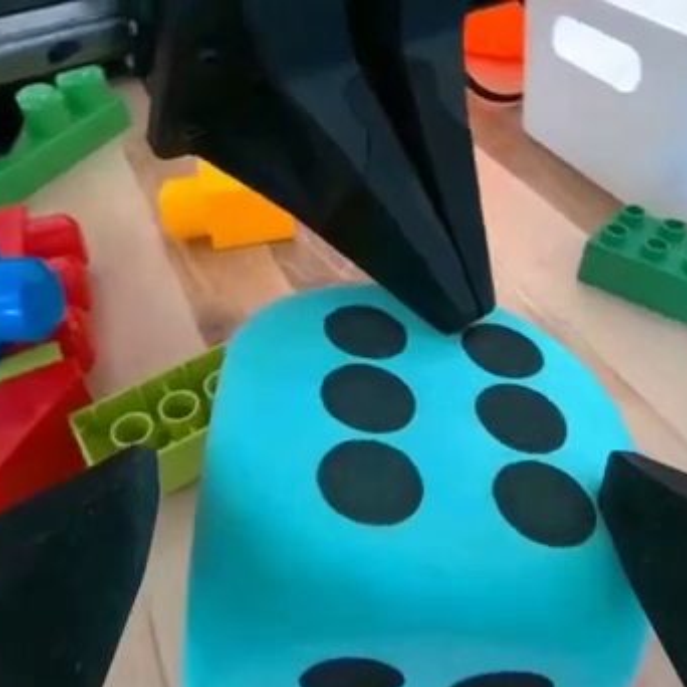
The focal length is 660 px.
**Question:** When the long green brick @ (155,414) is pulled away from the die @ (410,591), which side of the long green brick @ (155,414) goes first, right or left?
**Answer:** left

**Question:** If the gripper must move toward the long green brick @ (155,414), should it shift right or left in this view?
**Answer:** left

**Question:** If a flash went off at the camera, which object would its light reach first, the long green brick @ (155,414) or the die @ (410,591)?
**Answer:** the die

